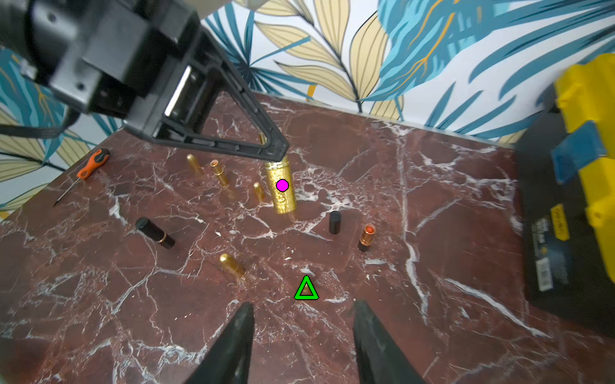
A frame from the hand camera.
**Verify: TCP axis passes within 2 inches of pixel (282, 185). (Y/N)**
Y

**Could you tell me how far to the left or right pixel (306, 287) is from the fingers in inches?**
0.2 to the right

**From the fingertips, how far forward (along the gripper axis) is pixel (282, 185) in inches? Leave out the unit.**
3.4

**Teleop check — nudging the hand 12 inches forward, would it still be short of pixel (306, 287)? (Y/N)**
N

